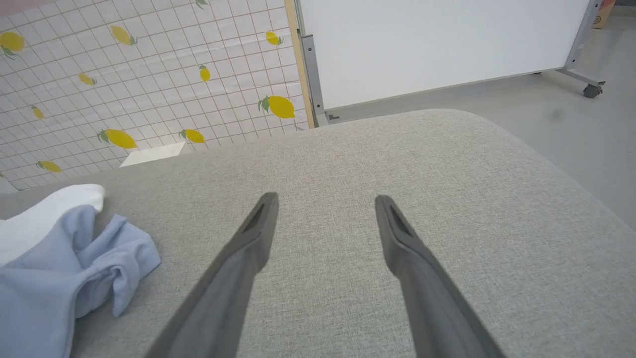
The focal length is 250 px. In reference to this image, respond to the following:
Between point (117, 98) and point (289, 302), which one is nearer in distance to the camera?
point (289, 302)

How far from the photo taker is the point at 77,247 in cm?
24.0

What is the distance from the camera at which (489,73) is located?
994mm

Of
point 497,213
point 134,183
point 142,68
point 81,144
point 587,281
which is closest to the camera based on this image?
point 587,281

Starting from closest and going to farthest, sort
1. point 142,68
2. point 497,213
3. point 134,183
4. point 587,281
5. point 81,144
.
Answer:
point 587,281, point 497,213, point 134,183, point 142,68, point 81,144

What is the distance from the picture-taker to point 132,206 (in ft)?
0.931

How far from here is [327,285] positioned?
0.181 m

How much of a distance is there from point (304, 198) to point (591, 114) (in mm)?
1115

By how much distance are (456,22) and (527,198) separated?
35.21 inches

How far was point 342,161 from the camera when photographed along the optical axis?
0.993ft

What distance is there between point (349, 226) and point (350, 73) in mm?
854

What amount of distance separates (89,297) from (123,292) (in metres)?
0.032

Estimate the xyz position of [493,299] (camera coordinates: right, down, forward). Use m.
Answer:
(0.123, 0.085, 0.168)

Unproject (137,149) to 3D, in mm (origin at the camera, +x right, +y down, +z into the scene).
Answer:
(-647, -103, 857)

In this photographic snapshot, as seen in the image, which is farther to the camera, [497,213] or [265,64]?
[265,64]

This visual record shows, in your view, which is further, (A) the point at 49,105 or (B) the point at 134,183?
(A) the point at 49,105

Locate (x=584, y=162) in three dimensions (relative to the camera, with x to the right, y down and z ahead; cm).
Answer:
(74.1, -4.4, 65.0)

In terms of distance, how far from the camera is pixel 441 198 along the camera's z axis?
245mm

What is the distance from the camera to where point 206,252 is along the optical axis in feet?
0.714

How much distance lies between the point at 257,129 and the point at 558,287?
828 millimetres

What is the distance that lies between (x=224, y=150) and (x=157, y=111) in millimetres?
583

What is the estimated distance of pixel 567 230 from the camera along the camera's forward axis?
207mm

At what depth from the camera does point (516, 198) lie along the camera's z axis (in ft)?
0.792
